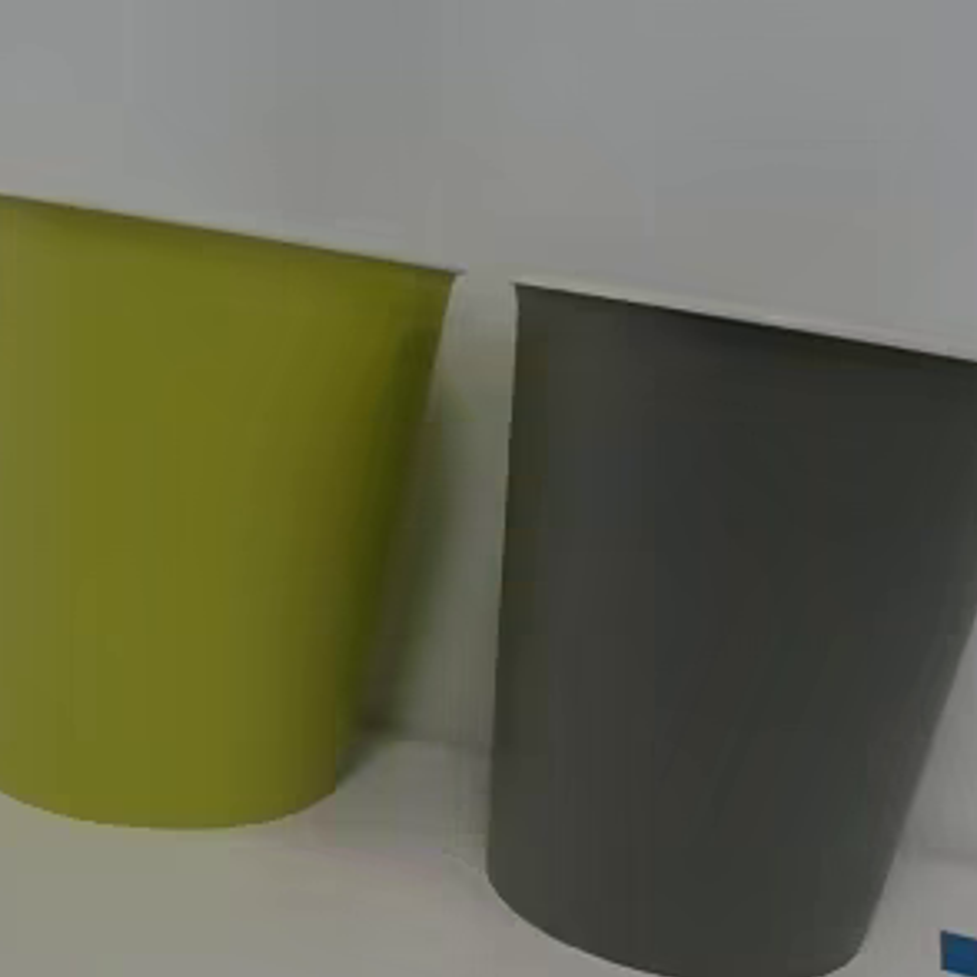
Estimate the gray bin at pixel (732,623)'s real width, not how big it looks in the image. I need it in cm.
approx. 16.1 cm

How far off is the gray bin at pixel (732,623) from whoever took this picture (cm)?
approx. 42.2 cm

